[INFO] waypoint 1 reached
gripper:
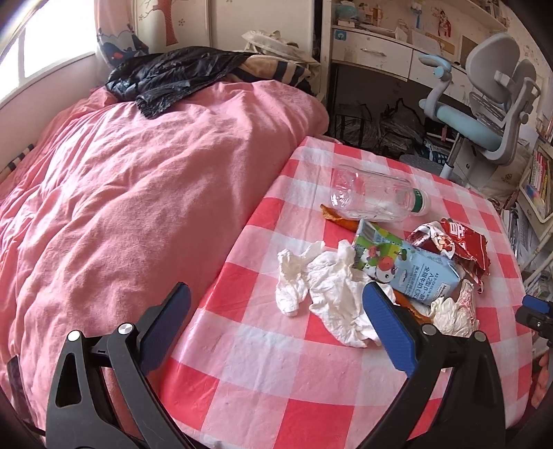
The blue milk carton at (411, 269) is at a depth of 171 millimetres.
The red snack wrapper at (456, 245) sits 170 millimetres from the camera.
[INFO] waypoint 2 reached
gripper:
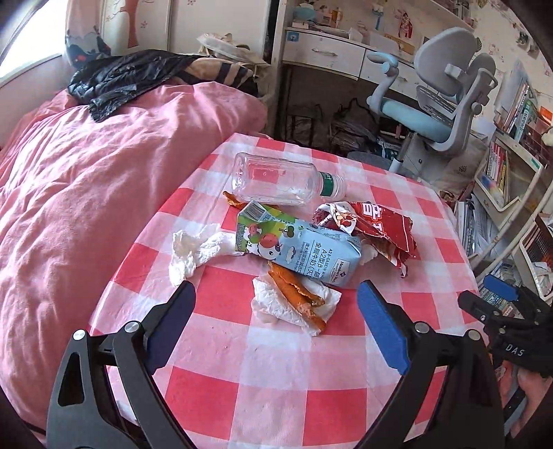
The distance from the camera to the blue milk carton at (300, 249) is 199 millimetres.
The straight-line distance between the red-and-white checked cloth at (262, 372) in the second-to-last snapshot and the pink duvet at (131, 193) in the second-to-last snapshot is 230 millimetres.
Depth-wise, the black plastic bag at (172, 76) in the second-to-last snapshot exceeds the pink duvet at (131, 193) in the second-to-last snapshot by 301 millimetres.
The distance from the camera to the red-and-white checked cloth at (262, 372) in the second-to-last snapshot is 141 millimetres.
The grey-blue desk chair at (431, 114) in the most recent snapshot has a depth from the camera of 533 millimetres.
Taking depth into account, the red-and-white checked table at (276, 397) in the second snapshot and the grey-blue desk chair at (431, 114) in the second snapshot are 875 millimetres apart.
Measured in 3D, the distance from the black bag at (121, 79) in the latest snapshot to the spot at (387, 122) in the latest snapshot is 1676 millimetres.
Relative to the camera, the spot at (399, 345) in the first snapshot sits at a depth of 65 millimetres.
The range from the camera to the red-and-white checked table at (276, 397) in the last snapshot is 130 millimetres.
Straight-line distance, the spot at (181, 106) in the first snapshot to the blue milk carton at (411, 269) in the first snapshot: 531 millimetres.
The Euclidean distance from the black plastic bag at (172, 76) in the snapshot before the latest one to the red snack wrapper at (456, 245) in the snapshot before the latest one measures 805 millimetres.
